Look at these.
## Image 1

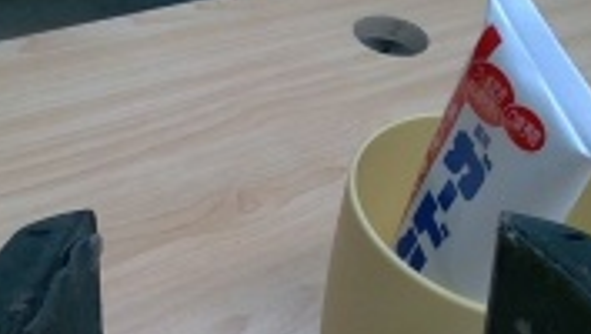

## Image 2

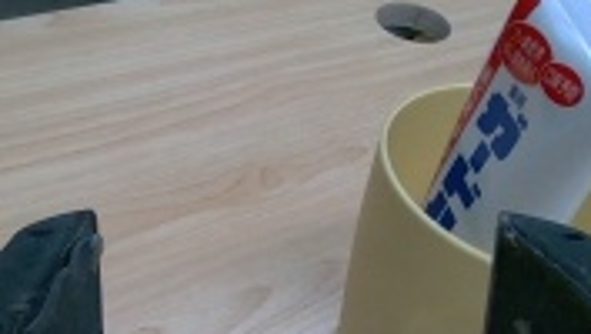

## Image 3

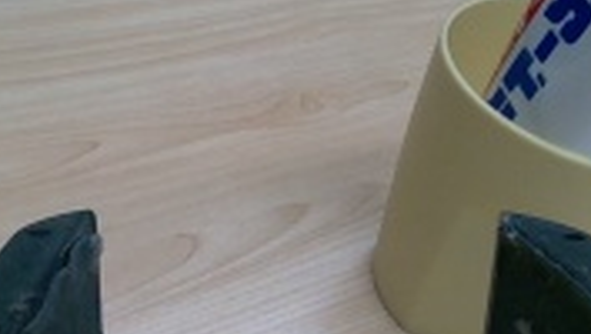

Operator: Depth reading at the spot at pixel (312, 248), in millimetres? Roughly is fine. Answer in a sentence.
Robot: The camera depth at the spot at pixel (312, 248) is 284 millimeters.
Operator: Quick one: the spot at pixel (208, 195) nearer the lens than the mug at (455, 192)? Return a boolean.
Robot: False
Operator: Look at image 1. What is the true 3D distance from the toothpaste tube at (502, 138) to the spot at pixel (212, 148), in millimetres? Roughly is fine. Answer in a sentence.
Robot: In the real scene, the toothpaste tube at (502, 138) and the spot at pixel (212, 148) are separated by 221 millimeters, point to point.
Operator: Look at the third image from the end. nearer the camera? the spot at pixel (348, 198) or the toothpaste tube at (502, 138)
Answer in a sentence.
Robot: Measured from the camera, the closer of the spot at pixel (348, 198) and the toothpaste tube at (502, 138) is the toothpaste tube at (502, 138).
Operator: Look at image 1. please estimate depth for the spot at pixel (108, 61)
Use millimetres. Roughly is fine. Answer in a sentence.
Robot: Relative to the camera, the spot at pixel (108, 61) sits at a depth of 414 millimeters.
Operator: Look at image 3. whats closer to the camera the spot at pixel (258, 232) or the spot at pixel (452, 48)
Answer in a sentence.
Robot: Checking the spot at pixel (258, 232) against the spot at pixel (452, 48), the one with less depth is the spot at pixel (452, 48).
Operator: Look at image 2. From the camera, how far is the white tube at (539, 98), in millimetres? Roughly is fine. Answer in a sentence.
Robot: Along the camera's viewing axis, the white tube at (539, 98) is 172 millimeters out.
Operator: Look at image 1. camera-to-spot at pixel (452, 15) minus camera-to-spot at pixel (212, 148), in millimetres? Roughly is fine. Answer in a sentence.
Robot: The front-to-back separation from the spot at pixel (212, 148) back to the spot at pixel (452, 15) is 148 millimeters.
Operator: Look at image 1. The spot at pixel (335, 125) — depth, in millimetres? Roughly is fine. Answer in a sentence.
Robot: Judging by eye, the spot at pixel (335, 125) is 402 millimeters from the camera.
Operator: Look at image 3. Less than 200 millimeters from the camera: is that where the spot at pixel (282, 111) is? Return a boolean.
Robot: False
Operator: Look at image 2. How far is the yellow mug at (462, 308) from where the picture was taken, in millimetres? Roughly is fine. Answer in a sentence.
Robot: The distance between the lens and the yellow mug at (462, 308) is 201 millimeters.
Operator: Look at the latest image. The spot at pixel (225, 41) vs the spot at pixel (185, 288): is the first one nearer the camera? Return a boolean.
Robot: False
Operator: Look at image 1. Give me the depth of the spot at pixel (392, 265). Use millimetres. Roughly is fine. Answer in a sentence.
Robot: The camera depth at the spot at pixel (392, 265) is 191 millimeters.
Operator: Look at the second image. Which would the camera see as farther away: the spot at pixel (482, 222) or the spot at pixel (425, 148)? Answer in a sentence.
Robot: Ranking the spot at pixel (482, 222) and the spot at pixel (425, 148) by depth, the farther comes out as the spot at pixel (425, 148).
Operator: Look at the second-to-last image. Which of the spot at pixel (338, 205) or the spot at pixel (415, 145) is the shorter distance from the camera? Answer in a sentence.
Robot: In the comparison between the spot at pixel (338, 205) and the spot at pixel (415, 145), the closer to the camera is the spot at pixel (415, 145).
